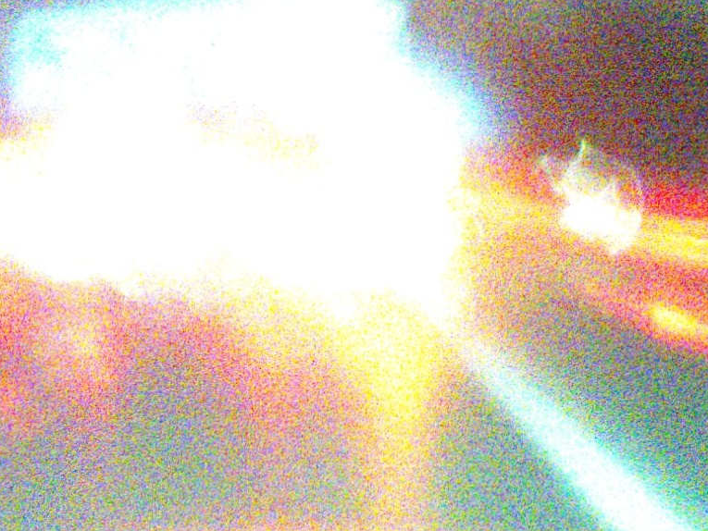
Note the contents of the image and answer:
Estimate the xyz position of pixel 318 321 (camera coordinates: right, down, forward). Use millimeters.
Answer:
(-380, 602, 34187)

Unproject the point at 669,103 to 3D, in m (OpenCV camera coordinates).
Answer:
(3.94, -2.01, 39.62)

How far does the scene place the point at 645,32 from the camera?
39.2 m

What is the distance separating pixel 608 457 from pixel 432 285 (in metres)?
17.0

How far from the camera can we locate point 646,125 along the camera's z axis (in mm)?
39300

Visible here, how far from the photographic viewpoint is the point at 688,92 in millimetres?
39247

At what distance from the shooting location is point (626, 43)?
39241 mm

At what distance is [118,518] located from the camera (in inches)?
557

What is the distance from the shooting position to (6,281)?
4508cm

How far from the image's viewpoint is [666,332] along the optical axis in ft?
129

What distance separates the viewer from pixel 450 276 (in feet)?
112

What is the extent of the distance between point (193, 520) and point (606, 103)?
2551 cm

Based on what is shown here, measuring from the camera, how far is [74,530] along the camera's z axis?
13.9 metres

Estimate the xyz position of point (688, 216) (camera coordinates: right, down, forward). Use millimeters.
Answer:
(4133, -596, 39278)
